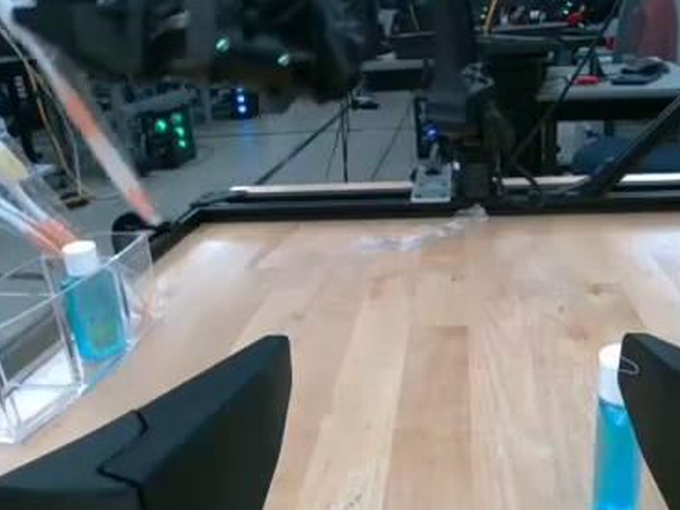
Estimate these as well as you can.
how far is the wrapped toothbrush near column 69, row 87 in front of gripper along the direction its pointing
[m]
0.320 meters.

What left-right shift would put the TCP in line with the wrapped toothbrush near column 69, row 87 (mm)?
234 millimeters to the left.

